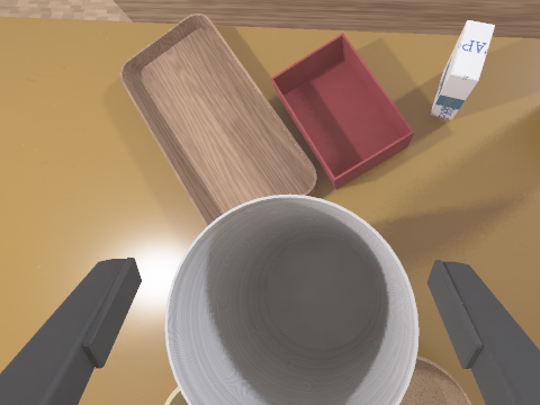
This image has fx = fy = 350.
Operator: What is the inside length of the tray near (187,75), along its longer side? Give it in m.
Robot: 0.212
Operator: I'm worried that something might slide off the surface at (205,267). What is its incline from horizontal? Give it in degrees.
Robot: 90
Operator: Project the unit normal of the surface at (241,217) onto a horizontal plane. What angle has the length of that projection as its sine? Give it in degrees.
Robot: 90
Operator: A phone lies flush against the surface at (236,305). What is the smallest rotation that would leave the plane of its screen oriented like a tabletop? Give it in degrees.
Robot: 88
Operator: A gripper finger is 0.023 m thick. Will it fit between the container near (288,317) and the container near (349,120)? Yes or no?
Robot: yes
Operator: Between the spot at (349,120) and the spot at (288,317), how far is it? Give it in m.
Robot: 0.181
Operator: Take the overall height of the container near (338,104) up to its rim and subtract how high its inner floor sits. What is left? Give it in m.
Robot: 0.034
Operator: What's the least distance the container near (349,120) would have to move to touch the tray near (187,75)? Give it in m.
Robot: 0.007
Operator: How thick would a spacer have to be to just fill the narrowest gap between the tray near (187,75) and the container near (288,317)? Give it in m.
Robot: 0.023
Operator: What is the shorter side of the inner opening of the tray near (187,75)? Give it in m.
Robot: 0.102
